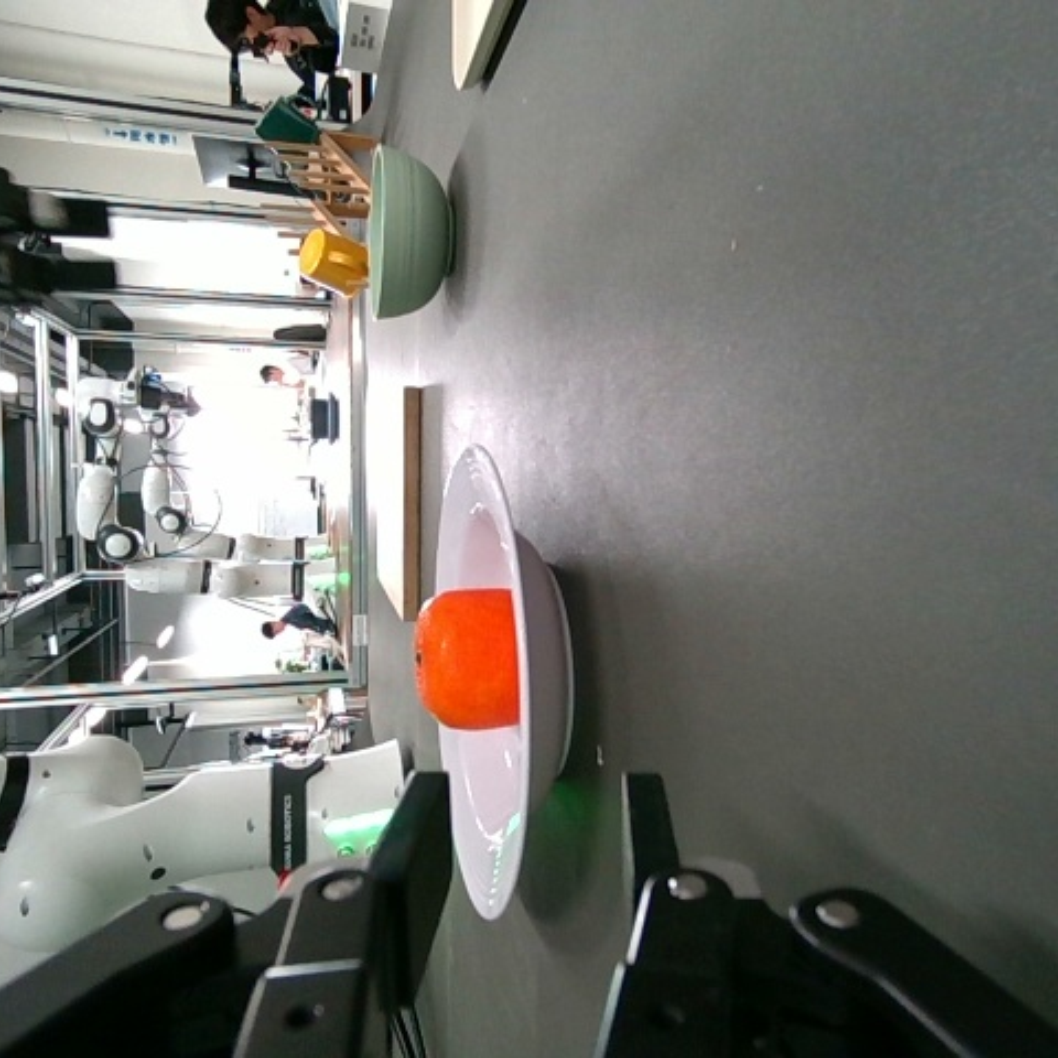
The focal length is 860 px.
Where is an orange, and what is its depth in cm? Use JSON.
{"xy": [470, 657], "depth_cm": 37.3}
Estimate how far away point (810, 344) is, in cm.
19.9
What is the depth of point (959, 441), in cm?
15.4
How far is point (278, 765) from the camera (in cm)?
93.0
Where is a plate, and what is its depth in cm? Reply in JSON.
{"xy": [492, 497], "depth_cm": 36.5}
